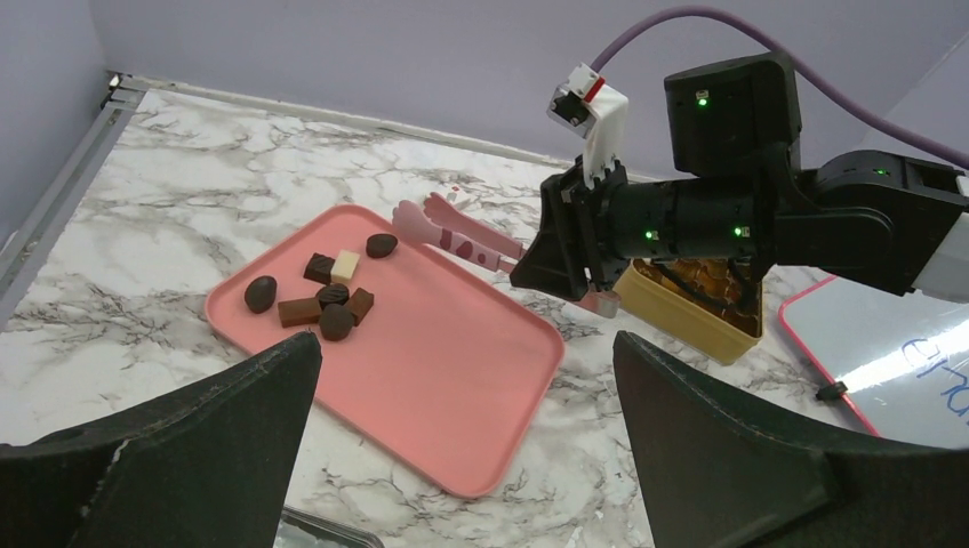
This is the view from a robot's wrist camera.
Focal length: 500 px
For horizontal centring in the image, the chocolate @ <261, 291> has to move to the right.
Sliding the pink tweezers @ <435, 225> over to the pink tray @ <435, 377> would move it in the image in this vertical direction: down.
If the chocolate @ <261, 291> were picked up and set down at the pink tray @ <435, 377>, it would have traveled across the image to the right.
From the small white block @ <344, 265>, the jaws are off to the right as seen in the photo.
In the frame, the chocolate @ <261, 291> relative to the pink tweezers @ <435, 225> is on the left.
